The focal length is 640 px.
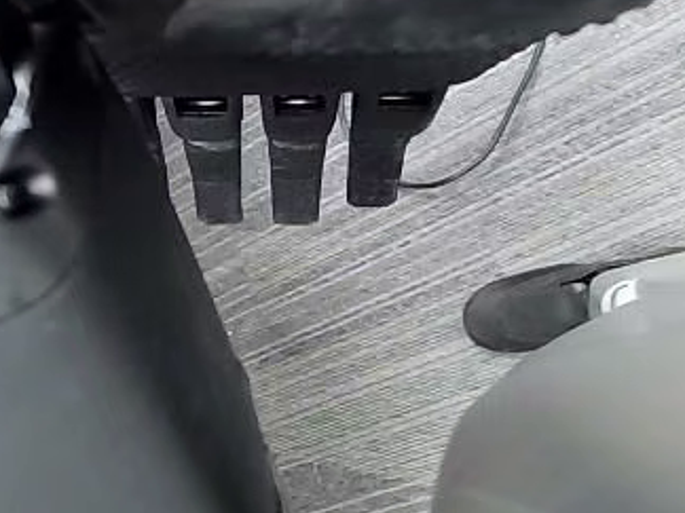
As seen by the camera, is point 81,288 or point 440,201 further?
point 440,201

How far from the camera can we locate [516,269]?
1.948ft

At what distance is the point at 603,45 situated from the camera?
580 millimetres

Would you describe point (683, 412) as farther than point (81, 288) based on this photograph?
Yes

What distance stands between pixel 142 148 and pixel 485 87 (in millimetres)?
582

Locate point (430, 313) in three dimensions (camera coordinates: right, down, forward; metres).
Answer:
(0.080, 0.054, 0.614)

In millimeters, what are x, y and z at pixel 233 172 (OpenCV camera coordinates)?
(-27, -21, 156)

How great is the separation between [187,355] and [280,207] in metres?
0.123

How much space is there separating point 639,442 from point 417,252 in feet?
1.360

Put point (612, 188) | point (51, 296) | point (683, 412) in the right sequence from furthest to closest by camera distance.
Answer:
point (612, 188) → point (683, 412) → point (51, 296)

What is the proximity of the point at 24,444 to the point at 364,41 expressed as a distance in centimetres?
5.2

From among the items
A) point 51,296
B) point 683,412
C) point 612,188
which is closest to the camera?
point 51,296

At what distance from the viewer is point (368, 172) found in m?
0.162

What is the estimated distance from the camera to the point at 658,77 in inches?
22.36

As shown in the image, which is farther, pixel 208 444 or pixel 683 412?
pixel 683 412

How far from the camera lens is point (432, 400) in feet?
2.005

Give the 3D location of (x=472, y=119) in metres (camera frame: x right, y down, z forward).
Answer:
(0.115, -0.125, 0.608)

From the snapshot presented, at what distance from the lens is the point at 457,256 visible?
608mm

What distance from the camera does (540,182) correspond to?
59.0 cm

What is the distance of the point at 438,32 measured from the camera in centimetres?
6.5

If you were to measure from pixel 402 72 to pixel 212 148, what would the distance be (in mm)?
63

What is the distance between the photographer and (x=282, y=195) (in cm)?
17.3

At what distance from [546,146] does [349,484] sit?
1.199ft
